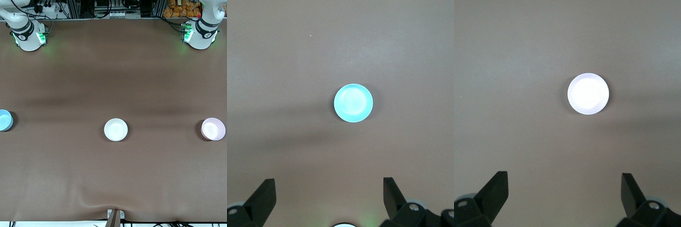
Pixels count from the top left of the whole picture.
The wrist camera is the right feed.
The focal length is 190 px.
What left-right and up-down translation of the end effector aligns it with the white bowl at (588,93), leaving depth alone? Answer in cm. right by 4.5, up by 7.7
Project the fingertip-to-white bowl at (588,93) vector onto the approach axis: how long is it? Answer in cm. 43.8
